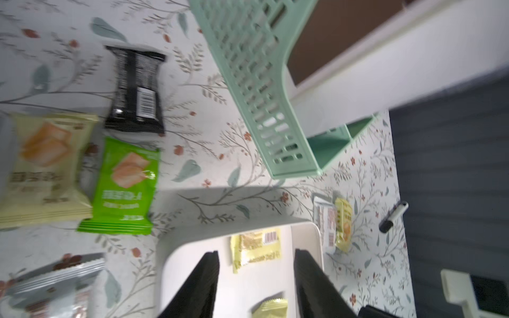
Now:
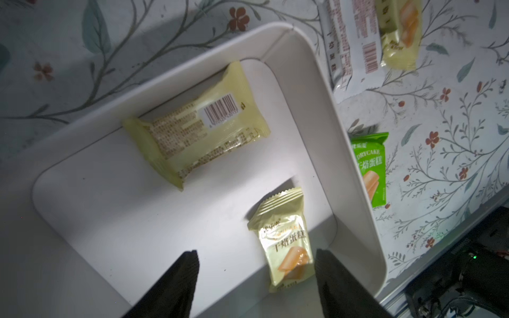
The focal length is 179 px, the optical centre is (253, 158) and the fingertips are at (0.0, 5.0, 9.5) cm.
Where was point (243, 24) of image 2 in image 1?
[285, 200]
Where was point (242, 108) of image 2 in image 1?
[277, 239]
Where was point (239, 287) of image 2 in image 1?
out of view
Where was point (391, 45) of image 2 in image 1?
[339, 237]
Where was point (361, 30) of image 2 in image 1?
[329, 226]
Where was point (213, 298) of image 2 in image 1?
out of view
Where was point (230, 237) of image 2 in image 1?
out of view
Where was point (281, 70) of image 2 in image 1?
[297, 230]
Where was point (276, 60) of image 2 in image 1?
[297, 227]
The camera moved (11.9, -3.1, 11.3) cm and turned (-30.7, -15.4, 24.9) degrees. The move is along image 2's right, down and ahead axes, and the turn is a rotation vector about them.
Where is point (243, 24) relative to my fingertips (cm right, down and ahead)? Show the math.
Same point in image 1: (285, 200)
Lens distortion: small
Corrected for the turn = (285, 200) rotated by (30.7, 15.4, -24.9) degrees = (335, 71)
Disparity in x = 335 - 243 = 92 px
Pixels from centre = 335 - 253 = 82 px
Depth = (focal length * move right - pixels from centre * move ahead) / disparity = (179 * 11.9 - 82 * 11.3) / 92 = (2130.1 - 926.6) / 92 = 1203.5 / 92 = 13.1 cm
Right of the camera ≈ -0.7 cm
Down from the camera ≈ -9.3 cm
Offset = (right, down, depth) - fingertips = (-0.7, -9.3, 13.1) - (0.0, 5.0, 9.5) = (-0.7, -14.3, 3.6) cm
Would the fingertips close on that exact spot? no
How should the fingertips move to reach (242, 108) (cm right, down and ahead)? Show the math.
Same point in image 1: (277, 239)
Lens distortion: small
Corrected for the turn = (277, 239) rotated by (30.7, 15.4, -24.9) degrees = (338, 114)
Disparity in x = 338 - 242 = 96 px
Pixels from centre = 338 - 253 = 85 px
Depth = (focal length * move right - pixels from centre * move ahead) / disparity = (179 * 11.9 - 85 * 11.3) / 96 = (2130.1 - 960.5) / 96 = 1169.6 / 96 = 12.2 cm
Right of the camera ≈ -0.8 cm
Down from the camera ≈ -3.2 cm
Offset = (right, down, depth) - fingertips = (-0.8, -3.2, 12.2) - (0.0, 5.0, 9.5) = (-0.8, -8.2, 2.7) cm
Would the fingertips close on that exact spot? no
